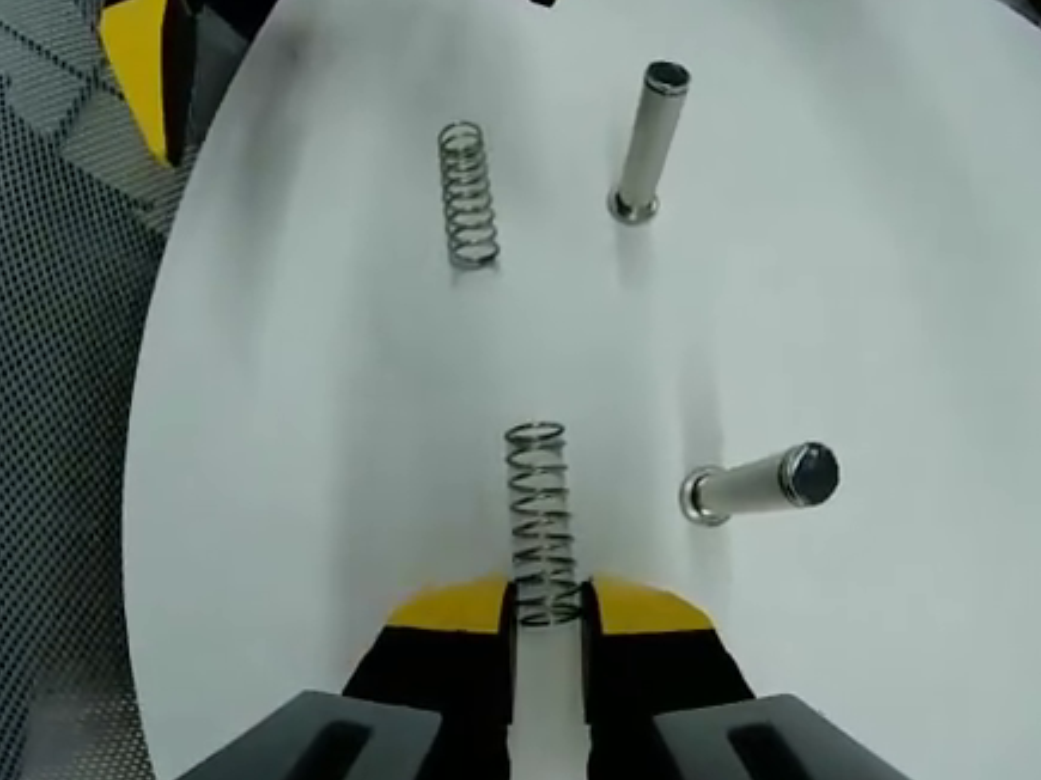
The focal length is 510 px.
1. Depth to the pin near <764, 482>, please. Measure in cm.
8.4 cm
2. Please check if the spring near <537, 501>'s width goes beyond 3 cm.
no
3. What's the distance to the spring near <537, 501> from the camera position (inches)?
5.1 in
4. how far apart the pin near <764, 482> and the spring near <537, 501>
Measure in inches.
2.5 in
